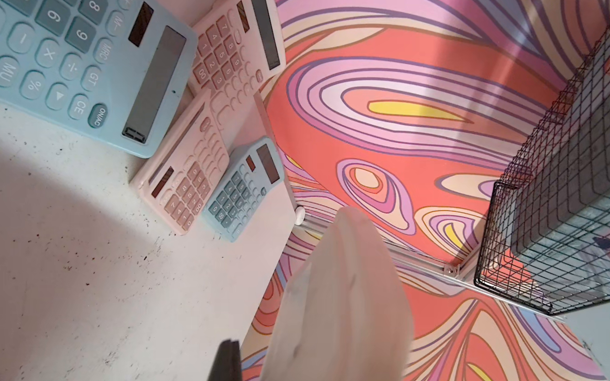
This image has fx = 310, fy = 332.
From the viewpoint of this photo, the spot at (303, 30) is 15.7 inches away.
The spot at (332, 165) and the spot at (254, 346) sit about 18.1 inches from each other.
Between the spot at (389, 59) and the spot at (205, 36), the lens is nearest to the spot at (205, 36).
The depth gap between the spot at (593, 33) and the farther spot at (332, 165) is 13.8 inches.
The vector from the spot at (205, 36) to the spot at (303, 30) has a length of 5.2 inches.
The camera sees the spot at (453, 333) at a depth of 27.9 inches.
